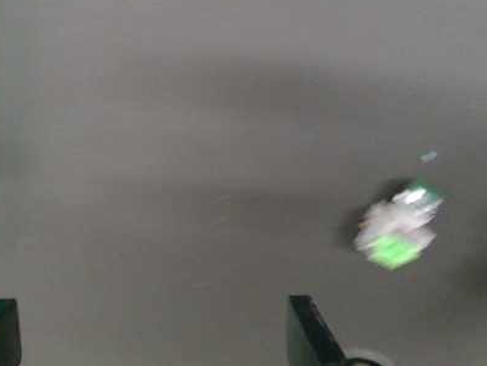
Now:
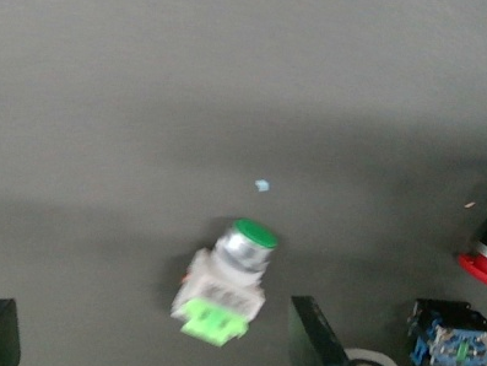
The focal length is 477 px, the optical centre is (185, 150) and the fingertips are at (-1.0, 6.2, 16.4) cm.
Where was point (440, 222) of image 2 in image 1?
out of view
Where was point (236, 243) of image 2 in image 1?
[411, 198]
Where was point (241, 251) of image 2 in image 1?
[415, 202]
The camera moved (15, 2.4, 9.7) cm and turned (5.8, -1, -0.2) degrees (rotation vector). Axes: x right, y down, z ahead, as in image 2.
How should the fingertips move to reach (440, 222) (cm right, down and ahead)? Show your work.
Same point in image 1: out of view, so can't triangulate
Estimated depth: about 26.6 cm
Right of the camera: about 14.4 cm
Down from the camera: about 4.1 cm
From the fingertips = (right, down, depth) - fingertips = (14.4, 4.1, 26.6) - (-1.0, 6.2, 16.4) = (15.4, -2.1, 10.2) cm
If I closed now, would that point be between the fingertips? no
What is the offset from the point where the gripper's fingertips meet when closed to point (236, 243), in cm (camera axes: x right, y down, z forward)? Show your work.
Same point in image 1: (411, 198)
Lens distortion: small
Corrected for the turn = (411, 198) rotated by (-5.8, 1, 0.2) degrees = (425, 249)
Parallax in x = 425 - 236 = 189 px
Pixels from centre = 425 - 185 = 240 px
Depth = (focal length * move right - pixels from centre * move ahead) / parallax = (477 * 15 - 240 * 9.7) / 189 = (7155 - 2328) / 189 = 4827 / 189 = 25.5 cm
Right of the camera = (x - centre x) * depth / focal length = (236 - 185) * 25.5 / 477 = 2.7 cm
Down from the camera = (y - centre y) * depth / focal length = (243 - 150) * 25.5 / 477 = 5.0 cm
From the fingertips = (right, down, depth) - fingertips = (2.7, 5.0, 25.5) - (-1.0, 6.2, 16.4) = (3.7, -1.2, 9.1) cm
If I closed now, would that point be between the fingertips? no
